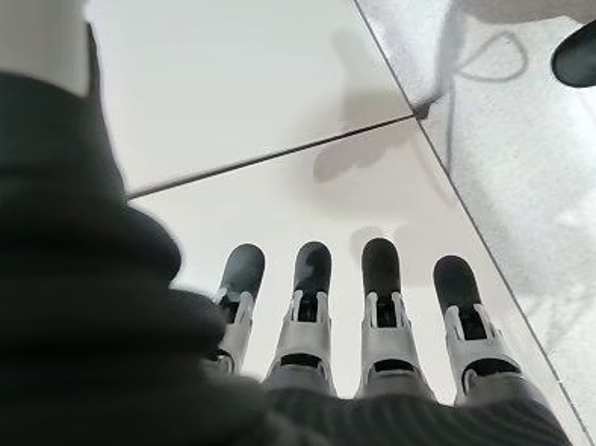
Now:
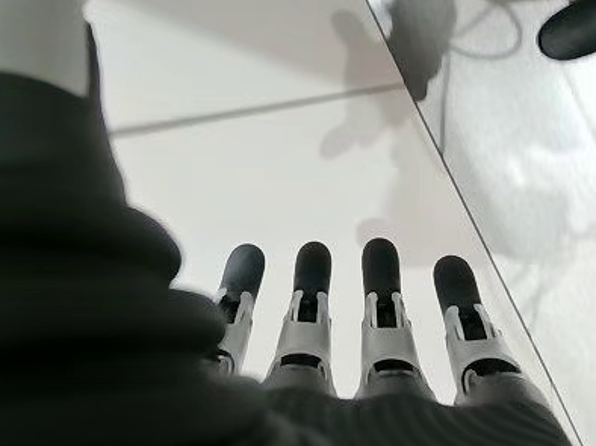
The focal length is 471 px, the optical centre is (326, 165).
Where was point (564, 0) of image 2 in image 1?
[577, 24]
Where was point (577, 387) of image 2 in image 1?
out of view
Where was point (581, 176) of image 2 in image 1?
out of view
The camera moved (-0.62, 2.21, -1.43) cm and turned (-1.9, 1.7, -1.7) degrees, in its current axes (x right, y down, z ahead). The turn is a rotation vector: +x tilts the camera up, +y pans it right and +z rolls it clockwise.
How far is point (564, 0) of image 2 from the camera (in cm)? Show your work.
Match in image 1: (577, 24)
Lens distortion: too large to triangulate
Estimated depth ≈ 54.6 cm
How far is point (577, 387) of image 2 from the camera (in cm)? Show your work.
Match in image 1: out of view, so can't triangulate
Estimated depth ≈ 55.9 cm
